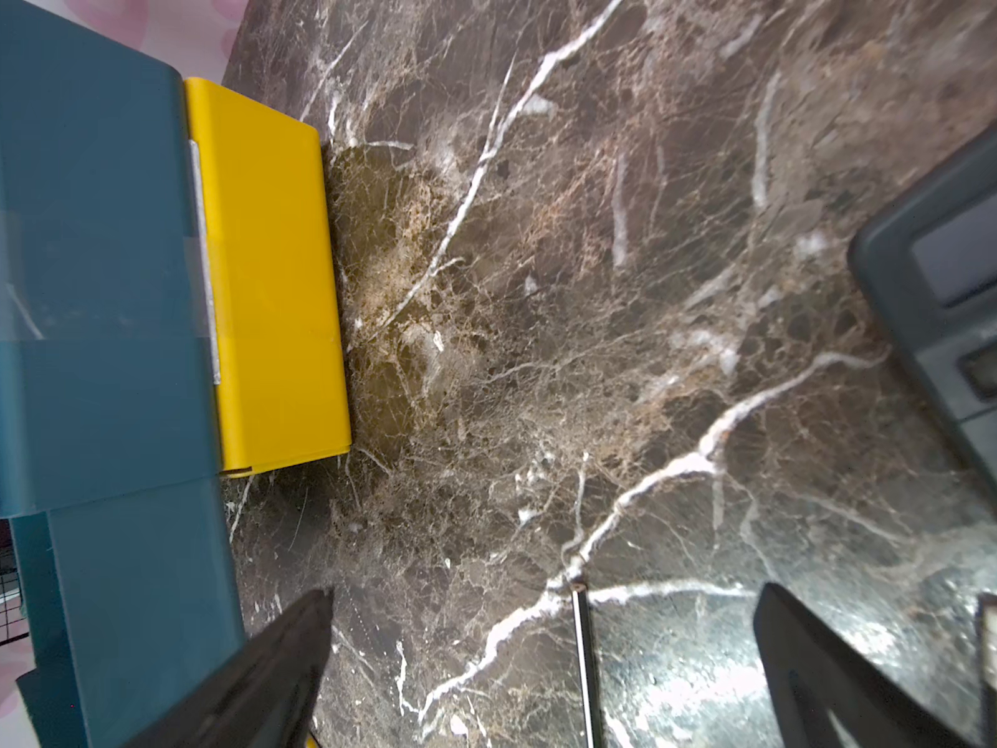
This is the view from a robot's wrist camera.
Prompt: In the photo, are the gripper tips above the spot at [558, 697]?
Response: yes

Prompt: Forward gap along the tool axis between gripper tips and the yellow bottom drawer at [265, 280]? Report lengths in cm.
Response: around 17.4cm

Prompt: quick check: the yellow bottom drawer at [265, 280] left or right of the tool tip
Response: left

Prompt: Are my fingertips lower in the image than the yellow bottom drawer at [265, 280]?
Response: yes

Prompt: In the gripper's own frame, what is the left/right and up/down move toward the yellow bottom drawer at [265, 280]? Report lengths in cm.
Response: left by 15.6cm and up by 2.6cm

